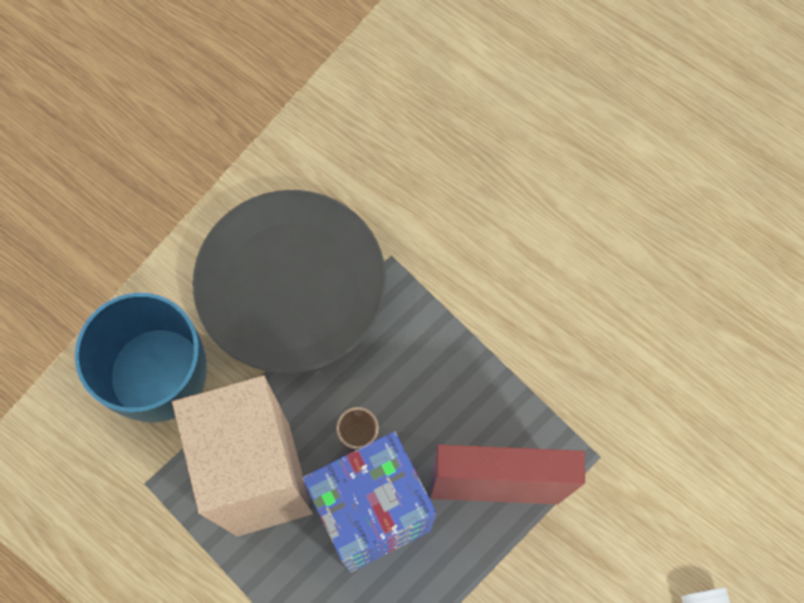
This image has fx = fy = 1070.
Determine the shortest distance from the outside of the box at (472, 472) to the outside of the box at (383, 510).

16 millimetres

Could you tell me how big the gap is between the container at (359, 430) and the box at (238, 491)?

45 millimetres

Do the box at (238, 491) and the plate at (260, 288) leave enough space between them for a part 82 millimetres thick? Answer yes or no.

no

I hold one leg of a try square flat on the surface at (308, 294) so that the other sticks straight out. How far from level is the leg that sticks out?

90 degrees

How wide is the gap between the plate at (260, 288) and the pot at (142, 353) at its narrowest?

12 millimetres

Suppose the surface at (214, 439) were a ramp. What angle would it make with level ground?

0 degrees

